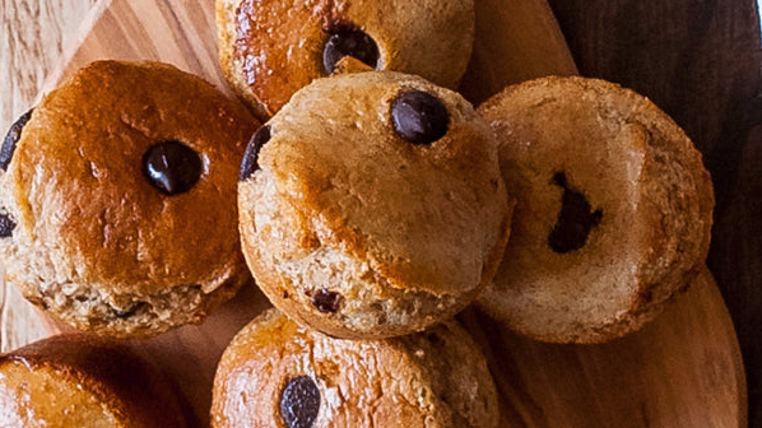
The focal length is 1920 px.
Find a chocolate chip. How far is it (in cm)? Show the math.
Pixel: (571, 218)
Edges: (563, 171), (571, 252)
Apparent span = sqrt((571 - 563)^2 + (252 - 171)^2) = 81 px
Real span ≈ 1.8 cm
Distance from the camera = focal length * real span / apparent span = 1920 * 1.8 / 81 = 42.7 cm
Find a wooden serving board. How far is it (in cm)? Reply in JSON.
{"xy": [566, 410], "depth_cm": 46.3}
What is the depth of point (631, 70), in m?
0.465
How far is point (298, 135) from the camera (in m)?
0.381
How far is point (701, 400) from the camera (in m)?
0.460
